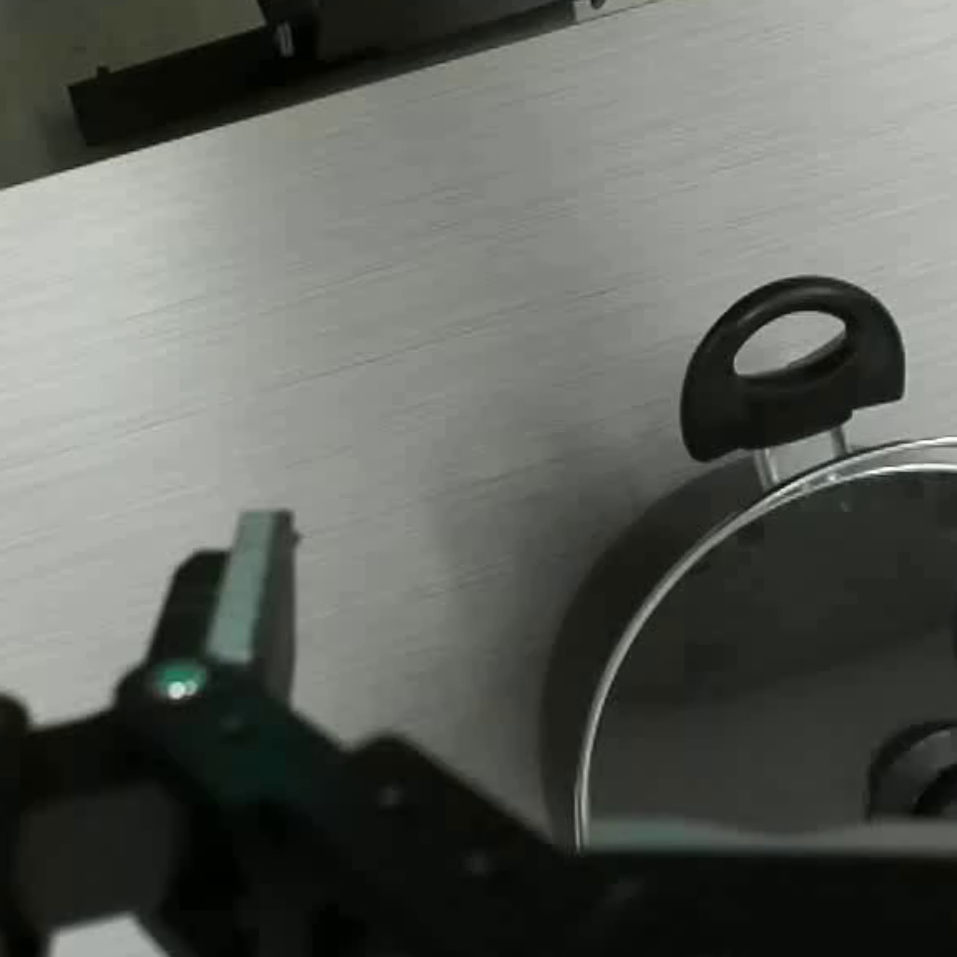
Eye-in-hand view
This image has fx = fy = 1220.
[request] What's the handle at column 786, row 404's width in centimeters? Round it. Digits only.
[reply] 8
[request] How far into the scene is the handle at column 786, row 404, counting from the camera in centimeters? Round it. Digits only.
[reply] 43
